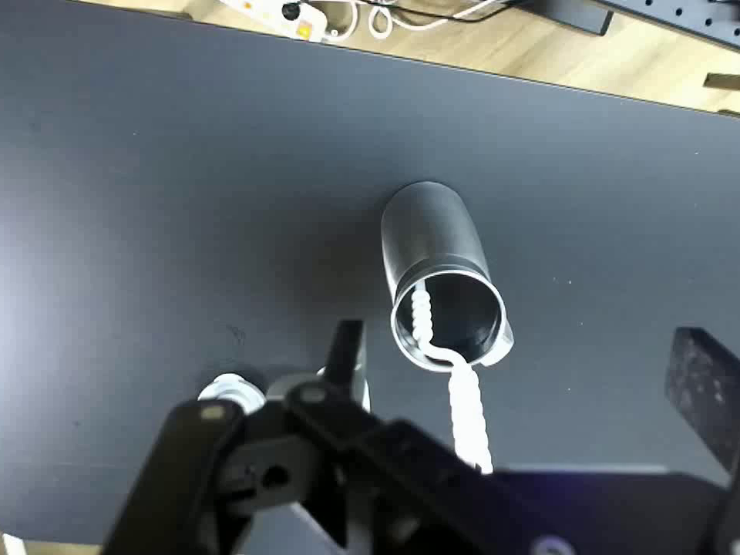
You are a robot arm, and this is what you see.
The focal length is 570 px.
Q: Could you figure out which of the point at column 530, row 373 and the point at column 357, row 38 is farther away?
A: point at column 357, row 38
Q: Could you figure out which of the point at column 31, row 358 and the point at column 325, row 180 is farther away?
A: point at column 31, row 358
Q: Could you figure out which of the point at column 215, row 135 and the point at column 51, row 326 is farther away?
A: point at column 51, row 326
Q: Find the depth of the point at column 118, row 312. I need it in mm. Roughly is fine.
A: 675
